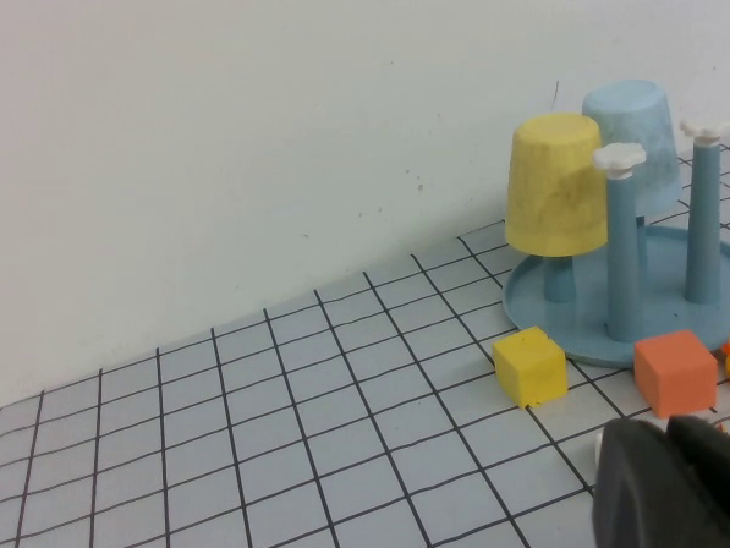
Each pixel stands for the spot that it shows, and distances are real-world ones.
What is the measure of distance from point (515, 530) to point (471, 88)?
0.38 m

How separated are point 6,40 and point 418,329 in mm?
353

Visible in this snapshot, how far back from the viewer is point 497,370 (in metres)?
0.50

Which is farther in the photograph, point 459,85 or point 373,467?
point 459,85

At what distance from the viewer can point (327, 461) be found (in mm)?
476

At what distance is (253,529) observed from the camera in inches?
17.25

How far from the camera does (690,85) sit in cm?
73.2

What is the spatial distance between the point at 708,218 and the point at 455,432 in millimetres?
223

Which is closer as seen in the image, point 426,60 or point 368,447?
point 368,447

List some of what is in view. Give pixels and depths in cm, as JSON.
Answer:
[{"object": "cup", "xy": [634, 129], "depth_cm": 51.8}, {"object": "stand", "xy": [664, 289], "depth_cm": 56.1}]

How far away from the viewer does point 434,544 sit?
405 mm

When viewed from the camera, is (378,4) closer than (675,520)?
No

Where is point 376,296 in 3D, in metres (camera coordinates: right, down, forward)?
(0.009, 0.020, 0.641)

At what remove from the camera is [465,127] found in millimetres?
658

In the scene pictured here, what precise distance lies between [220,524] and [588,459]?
0.22 metres

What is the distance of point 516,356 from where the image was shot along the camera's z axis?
47.7 cm

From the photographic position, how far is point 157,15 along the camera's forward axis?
1.729 feet

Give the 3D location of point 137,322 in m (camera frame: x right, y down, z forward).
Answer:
(-0.188, 0.040, 0.619)
